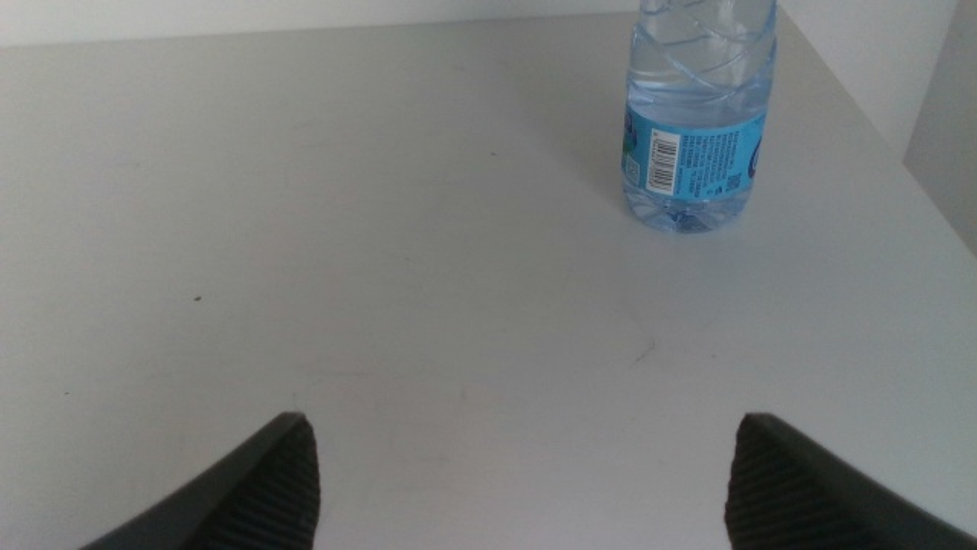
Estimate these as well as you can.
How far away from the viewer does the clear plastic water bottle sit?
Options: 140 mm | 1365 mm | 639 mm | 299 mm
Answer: 299 mm
